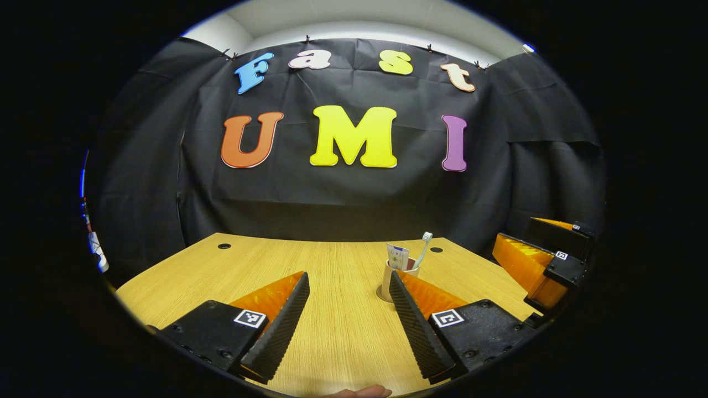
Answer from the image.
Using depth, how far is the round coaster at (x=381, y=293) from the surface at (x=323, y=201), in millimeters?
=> 378 mm or so.
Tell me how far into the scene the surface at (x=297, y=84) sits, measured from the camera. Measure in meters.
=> Depth: 0.530 m.
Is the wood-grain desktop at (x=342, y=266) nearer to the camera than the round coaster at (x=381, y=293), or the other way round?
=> It's the round coaster.
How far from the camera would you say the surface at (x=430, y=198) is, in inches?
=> I'd estimate 24.3 in.
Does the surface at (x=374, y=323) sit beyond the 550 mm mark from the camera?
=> Nope
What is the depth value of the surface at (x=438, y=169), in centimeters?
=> Close to 60.6 cm.
